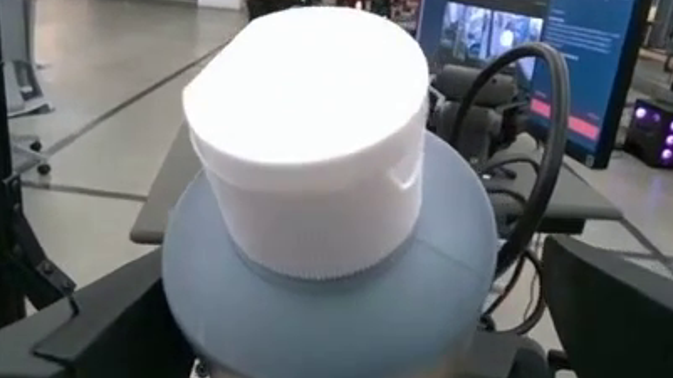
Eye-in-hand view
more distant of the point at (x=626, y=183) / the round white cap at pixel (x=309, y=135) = point at (x=626, y=183)
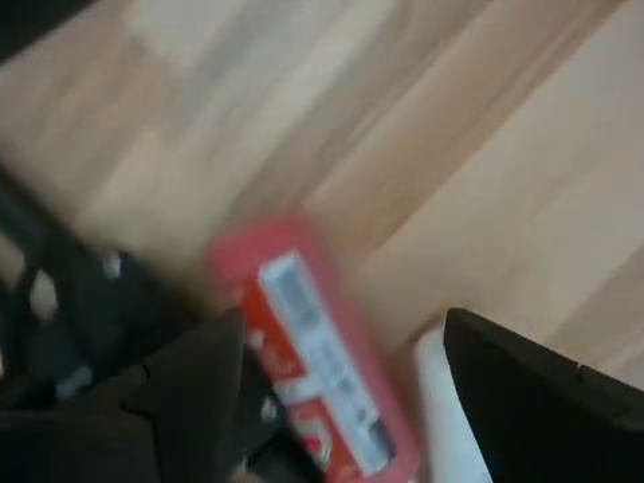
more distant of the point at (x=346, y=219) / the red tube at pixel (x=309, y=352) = point at (x=346, y=219)
